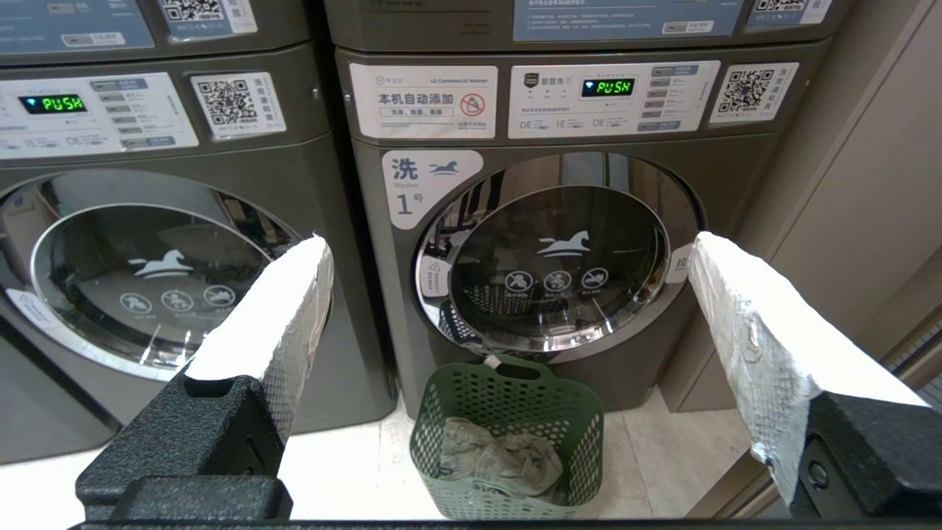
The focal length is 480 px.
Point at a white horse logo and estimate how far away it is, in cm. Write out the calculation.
Position in the image: (570, 247)
Edges: (538, 251), (582, 243)
Size in pixels = sqrt((582 - 538)**2 + (251 - 243)**2) = 45 px
Real size ~ 8.3 cm
Distance from the camera = focal length * real size / size in pixels = 480 * 8.3 / 45 = 88.5 cm
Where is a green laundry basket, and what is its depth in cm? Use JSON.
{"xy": [544, 405], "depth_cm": 114.1}
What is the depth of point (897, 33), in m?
0.627
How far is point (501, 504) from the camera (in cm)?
98.4
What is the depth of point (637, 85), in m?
0.642
